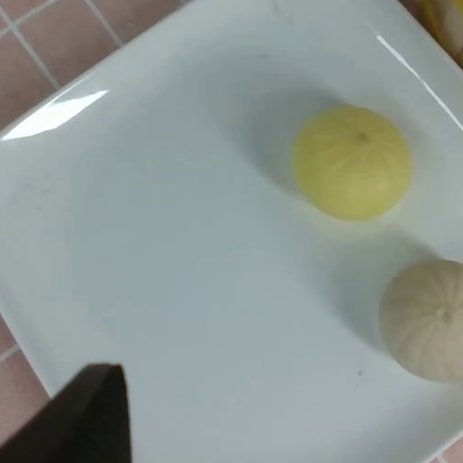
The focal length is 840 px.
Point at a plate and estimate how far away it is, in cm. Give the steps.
Location: (165, 266)
Opposite edges: (131, 41), (425, 462)
Apparent size = sqrt((425 - 131)^2 + (462 - 41)^2) = 513 px
Physical size: about 25.0 cm
Depth = focal length * physical size / apparent size = 840 * 25.0 / 513 = 40.9 cm
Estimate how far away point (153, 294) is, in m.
0.408
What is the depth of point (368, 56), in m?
0.435
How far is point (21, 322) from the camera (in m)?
0.402
